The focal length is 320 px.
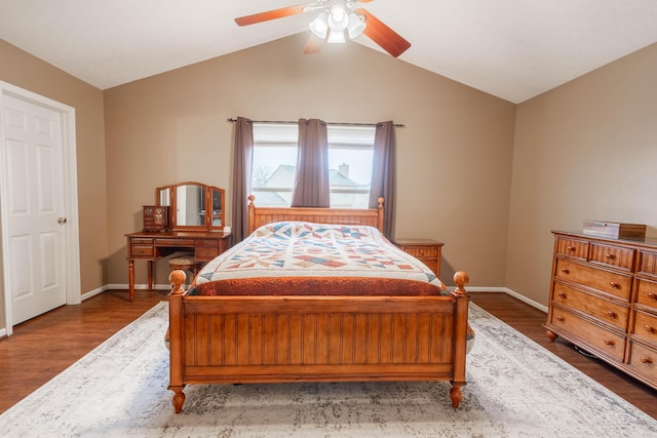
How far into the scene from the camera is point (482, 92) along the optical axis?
4.31 metres

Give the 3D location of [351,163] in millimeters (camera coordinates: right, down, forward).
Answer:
(316, -758, 4395)

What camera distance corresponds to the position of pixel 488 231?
446cm

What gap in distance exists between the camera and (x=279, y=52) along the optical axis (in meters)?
4.16

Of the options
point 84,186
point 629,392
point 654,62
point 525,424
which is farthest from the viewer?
point 84,186

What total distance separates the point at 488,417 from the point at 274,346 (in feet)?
4.34

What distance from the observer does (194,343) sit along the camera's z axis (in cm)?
184

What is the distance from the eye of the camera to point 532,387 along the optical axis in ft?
7.22

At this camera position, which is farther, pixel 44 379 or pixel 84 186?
pixel 84 186

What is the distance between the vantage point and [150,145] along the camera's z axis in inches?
164

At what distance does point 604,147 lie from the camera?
3070 mm

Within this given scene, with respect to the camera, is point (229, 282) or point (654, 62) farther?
point (654, 62)

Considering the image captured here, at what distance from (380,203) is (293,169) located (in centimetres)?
126

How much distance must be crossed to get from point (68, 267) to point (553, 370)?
15.9 ft

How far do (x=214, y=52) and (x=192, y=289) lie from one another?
3307 mm

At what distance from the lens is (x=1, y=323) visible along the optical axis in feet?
9.21

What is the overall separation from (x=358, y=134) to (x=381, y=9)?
1.46 metres

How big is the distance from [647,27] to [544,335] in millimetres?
2713

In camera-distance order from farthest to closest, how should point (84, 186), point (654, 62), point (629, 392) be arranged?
point (84, 186)
point (654, 62)
point (629, 392)

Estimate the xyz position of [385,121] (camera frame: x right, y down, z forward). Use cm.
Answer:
(75, -129, 425)

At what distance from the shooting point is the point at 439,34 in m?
3.41

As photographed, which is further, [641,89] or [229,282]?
[641,89]

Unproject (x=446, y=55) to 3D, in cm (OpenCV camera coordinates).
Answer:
(138, -192, 378)
